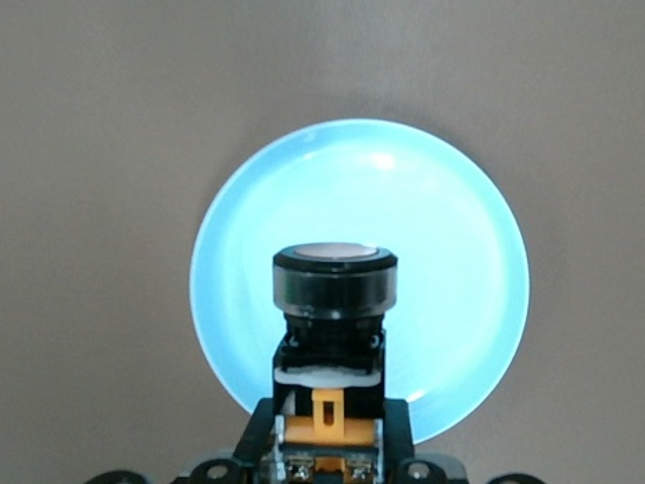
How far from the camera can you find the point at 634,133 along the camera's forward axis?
292 millimetres

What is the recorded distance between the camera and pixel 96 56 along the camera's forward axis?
308 mm

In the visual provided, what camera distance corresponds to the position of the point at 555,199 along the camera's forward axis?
30.0 centimetres

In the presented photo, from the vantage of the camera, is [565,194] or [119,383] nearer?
[565,194]

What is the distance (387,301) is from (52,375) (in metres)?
0.267

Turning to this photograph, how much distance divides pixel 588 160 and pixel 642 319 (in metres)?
0.101

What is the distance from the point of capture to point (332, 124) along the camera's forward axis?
287mm

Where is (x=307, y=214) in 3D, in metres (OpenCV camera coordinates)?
(-0.008, -0.016, 0.306)

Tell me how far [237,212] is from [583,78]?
0.208 m

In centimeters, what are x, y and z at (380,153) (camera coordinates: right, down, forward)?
(3.3, -4.9, 29.6)

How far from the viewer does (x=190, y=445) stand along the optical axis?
330mm

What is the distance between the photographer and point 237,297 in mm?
313

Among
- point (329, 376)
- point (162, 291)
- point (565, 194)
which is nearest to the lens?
point (329, 376)

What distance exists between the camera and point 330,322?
5.41 inches

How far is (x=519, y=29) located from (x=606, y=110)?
0.221 feet

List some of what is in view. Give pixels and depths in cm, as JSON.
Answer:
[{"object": "orange switch", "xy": [329, 430], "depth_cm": 14.0}, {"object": "blue plate", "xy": [473, 253], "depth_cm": 30.0}]

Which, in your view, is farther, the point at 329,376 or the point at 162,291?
the point at 162,291

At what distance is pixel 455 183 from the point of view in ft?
0.960
